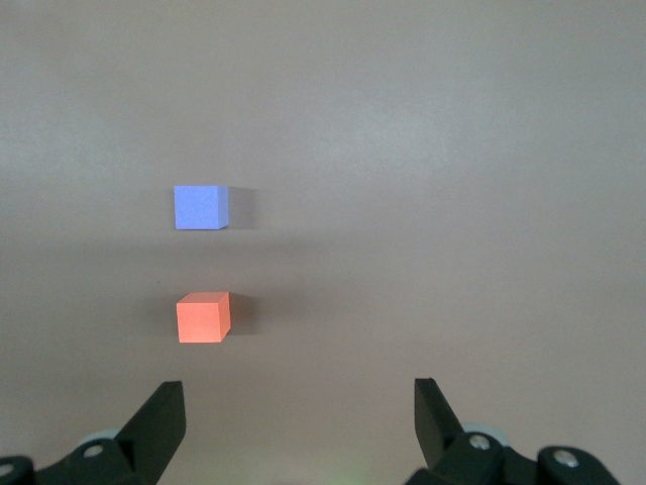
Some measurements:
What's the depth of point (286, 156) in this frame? 58.7 cm
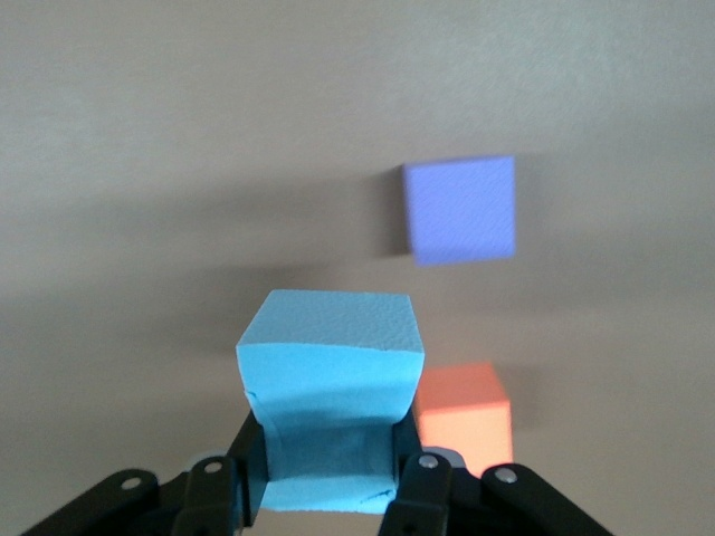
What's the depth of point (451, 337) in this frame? 34.8 cm
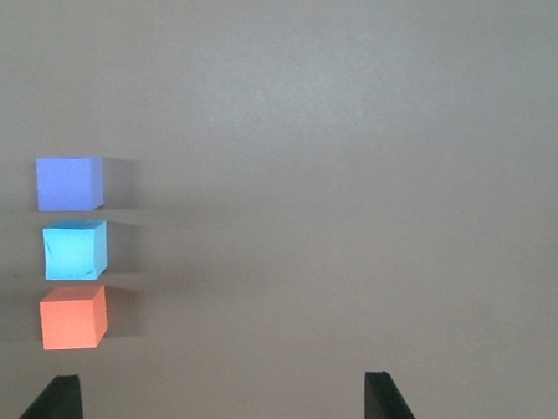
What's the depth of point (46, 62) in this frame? 56.7 cm
